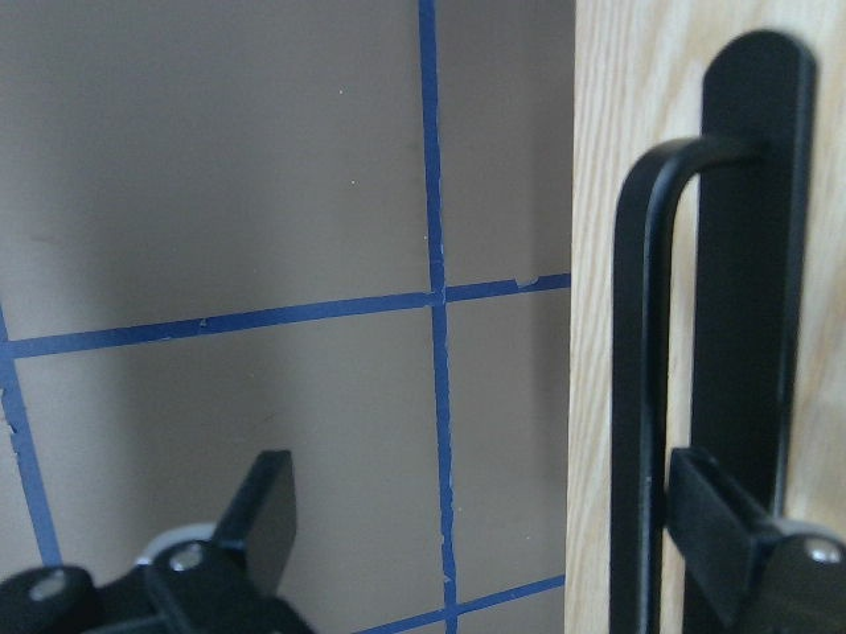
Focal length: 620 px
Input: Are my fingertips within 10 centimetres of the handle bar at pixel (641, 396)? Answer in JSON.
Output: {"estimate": true}
